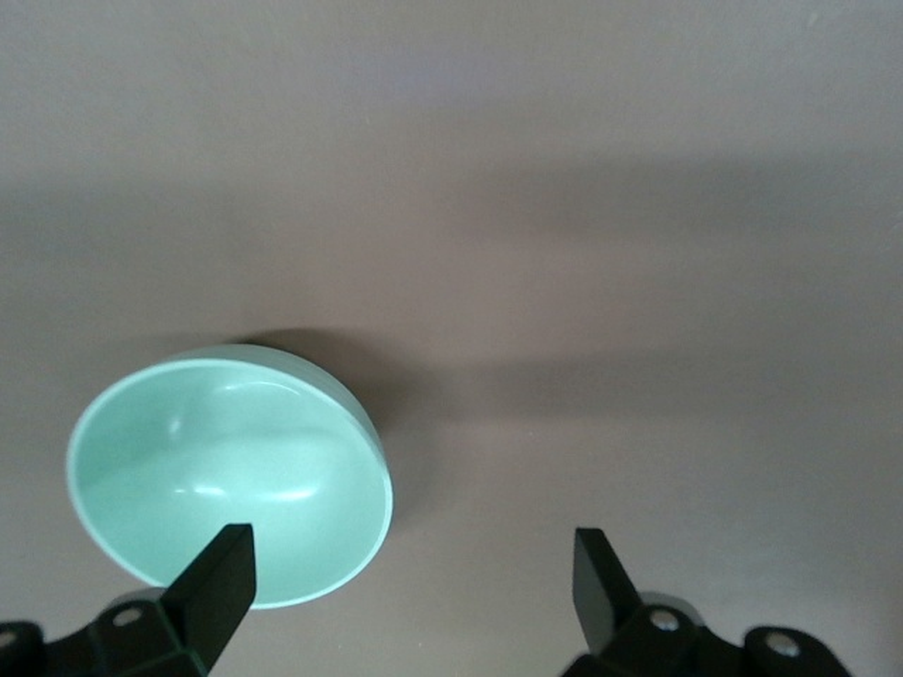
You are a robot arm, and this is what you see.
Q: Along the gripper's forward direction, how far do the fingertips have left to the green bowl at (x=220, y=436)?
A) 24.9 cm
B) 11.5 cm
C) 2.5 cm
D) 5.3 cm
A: B
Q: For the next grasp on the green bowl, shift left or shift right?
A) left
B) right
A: A
